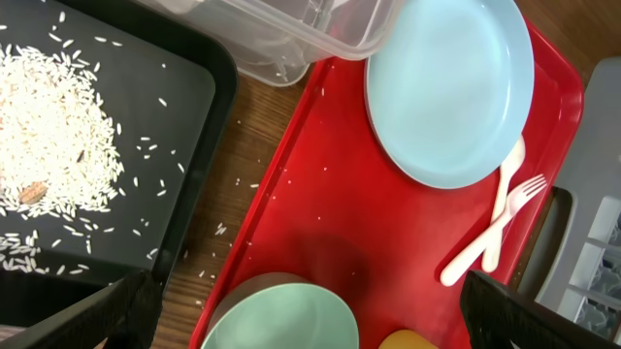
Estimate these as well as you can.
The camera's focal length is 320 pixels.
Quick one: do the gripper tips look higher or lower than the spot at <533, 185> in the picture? lower
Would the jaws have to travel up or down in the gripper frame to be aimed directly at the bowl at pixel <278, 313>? down
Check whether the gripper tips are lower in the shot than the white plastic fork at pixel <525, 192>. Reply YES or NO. YES
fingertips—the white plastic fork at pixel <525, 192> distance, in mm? 334 mm
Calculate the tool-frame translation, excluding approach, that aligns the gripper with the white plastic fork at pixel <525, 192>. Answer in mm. right: 231 mm, down: 92 mm
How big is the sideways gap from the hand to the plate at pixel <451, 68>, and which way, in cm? right: 12.9 cm
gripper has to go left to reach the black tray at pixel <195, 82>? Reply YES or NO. YES
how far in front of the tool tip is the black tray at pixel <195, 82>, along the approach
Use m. 0.150 m
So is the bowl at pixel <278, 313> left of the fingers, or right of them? left
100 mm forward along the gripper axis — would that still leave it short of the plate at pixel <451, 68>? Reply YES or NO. YES
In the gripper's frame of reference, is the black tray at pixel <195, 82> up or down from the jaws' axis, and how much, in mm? up: 35 mm
